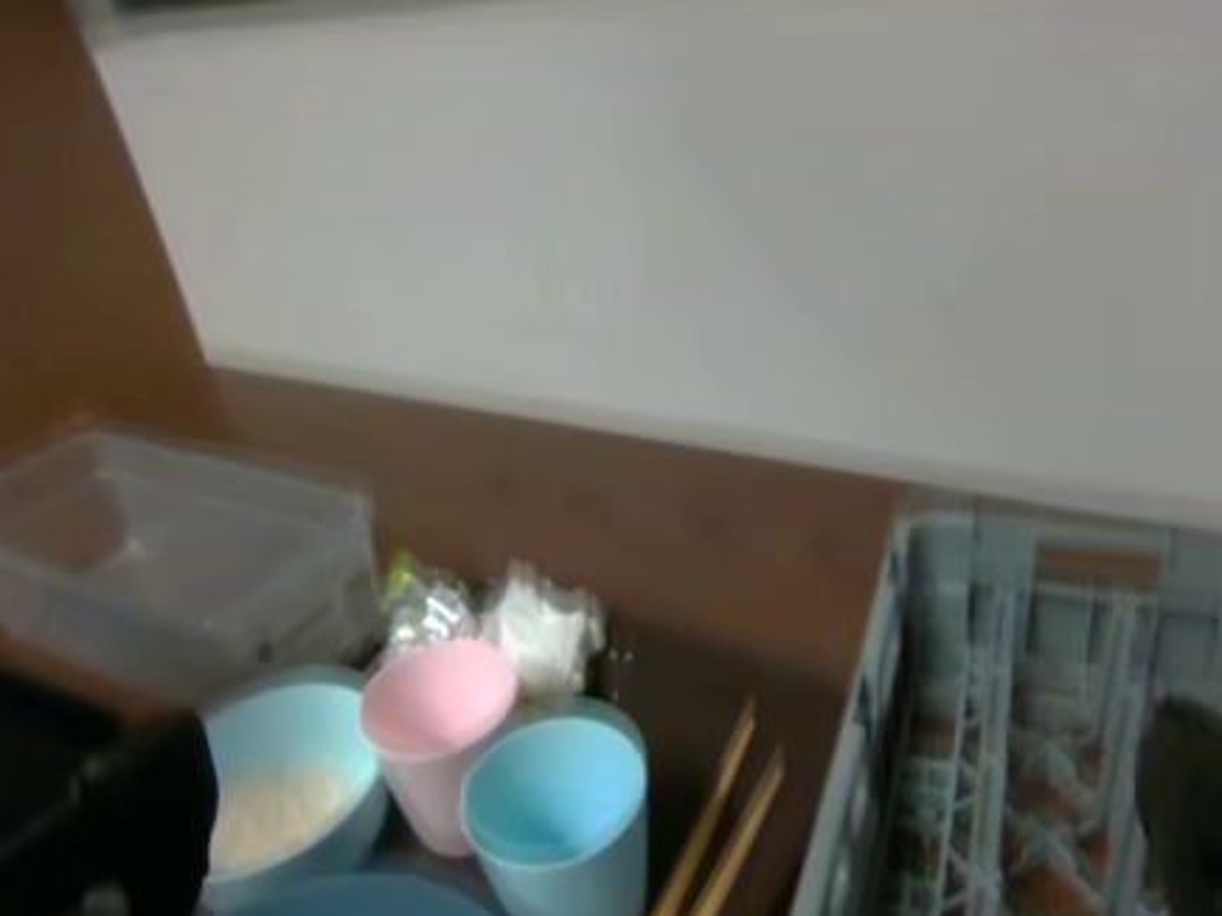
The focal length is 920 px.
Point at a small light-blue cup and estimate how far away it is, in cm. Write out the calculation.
Pixel: (557, 782)
Opposite edges: (470, 835), (644, 835)
Span in the image = 644 - 470 = 174 px
Real span ~ 7.1 cm
Distance from the camera = focal length * real span / span in the image = 920 * 7.1 / 174 = 37.5 cm
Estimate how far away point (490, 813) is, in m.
0.386
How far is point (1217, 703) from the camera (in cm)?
47.0
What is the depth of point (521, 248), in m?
0.783
